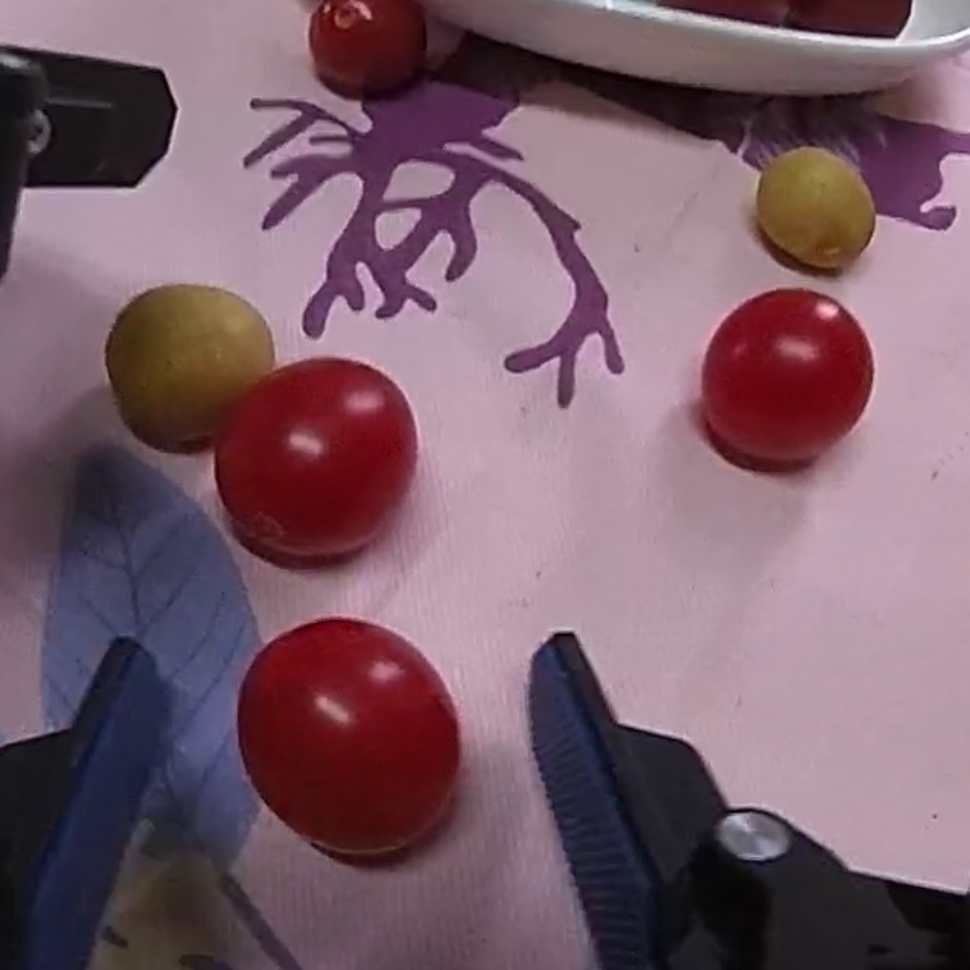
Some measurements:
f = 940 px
Which direction, left or right, should a viewer glance to move from the small yellow fruit at x=812, y=209 over to the red tomato at x=346, y=733 in this picture?
Left

After a 90-degree counterclockwise rotation of the image, is the red tomato at x=346, y=733 positioned below or above the small yellow fruit at x=812, y=209?
Below

Which way should the camera pan to bring the white plate at x=681, y=31 to the centre of the view, left or right?
Right

Does `assert z(the small yellow fruit at x=812, y=209) <= z(the red tomato at x=346, y=733)` pass, with z the distance along the camera's optical axis?
No

